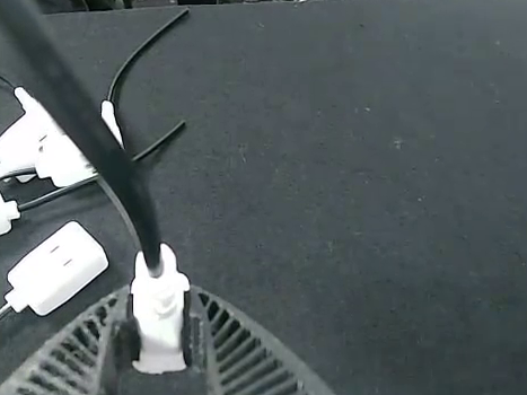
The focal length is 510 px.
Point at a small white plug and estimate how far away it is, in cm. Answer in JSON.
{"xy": [158, 334], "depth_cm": 12.5}
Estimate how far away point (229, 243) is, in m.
0.299
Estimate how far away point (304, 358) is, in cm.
26.0
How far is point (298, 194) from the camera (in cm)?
31.4
